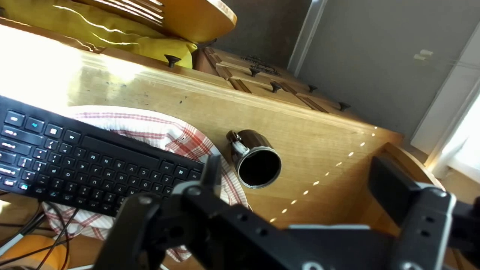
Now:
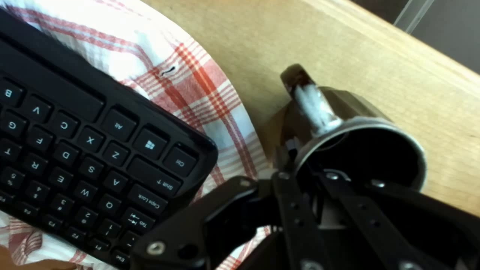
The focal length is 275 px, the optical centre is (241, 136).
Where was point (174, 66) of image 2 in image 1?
[183, 137]
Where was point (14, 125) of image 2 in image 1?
[122, 177]
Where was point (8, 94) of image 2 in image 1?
[119, 165]
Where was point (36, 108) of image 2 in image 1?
[131, 168]
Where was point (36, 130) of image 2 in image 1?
[131, 177]
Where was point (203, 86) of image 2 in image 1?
[196, 142]
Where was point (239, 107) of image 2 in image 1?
[213, 146]
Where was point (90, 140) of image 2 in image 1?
[155, 176]
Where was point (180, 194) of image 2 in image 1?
hidden
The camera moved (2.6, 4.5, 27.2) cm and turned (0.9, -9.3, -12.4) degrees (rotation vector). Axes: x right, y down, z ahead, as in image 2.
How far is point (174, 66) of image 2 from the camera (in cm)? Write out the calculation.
In image 1: (183, 137)
Lens distortion: small
Without the rotation = (183, 137) rotated by (-0.9, 9.3, 12.4) degrees = (229, 134)
Shift in y = 134 − 66 = 68 px
Pixels from centre = 134 − 136 = -2 px
Depth = (focal length × move down − pixels from centre × move ahead) ÷ shift = (275 × 4.5 − (-2) × 27.2) ÷ 68 = (1237.5 − (-54.4)) ÷ 68 = 1291.9 ÷ 68 = 19.0 cm
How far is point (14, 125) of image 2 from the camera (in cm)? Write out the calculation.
In image 1: (122, 177)
Lens distortion: small
Without the rotation = (122, 177) rotated by (-0.9, 9.3, 12.4) degrees = (165, 159)
Shift in x = 165 − 14 = 151 px
Pixels from centre = 165 − 241 = -76 px
Depth = (focal length × move right − pixels from centre × move ahead) ÷ shift = (275 × 2.6 − (-76) × 27.2) ÷ 151 = (715 − (-2067.2)) ÷ 151 = 2782.2 ÷ 151 = 18.4 cm
